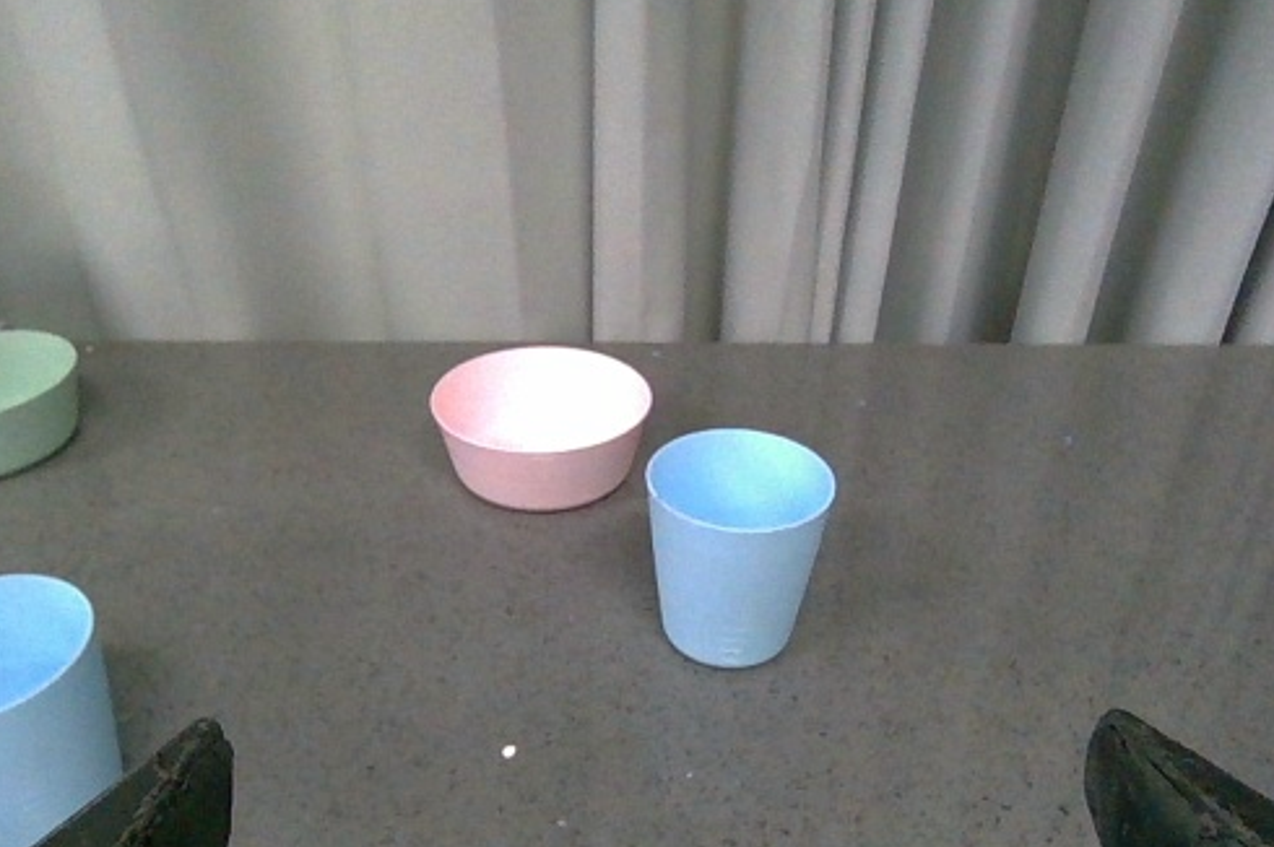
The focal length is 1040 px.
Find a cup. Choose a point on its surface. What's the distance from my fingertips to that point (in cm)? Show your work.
Where the fingertips would meet: at (651, 743), depth ≈ 10.0 cm
Cup: at (739, 497), depth ≈ 46.2 cm
Ahead = object depth - fingertip depth = 46.2 - 10.0 = 36.2 cm
Right of the fingertips ≈ 6.8 cm
Down from the fingertips ≈ -2.9 cm
Straight-line distance = sqrt(ahead^2 + right^2 + down^2) = sqrt(36.2^2 + 6.8^2 + (-2.9)^2) = 36.9 cm
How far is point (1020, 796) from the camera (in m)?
0.386
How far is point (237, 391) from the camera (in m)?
0.673
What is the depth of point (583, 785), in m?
0.392
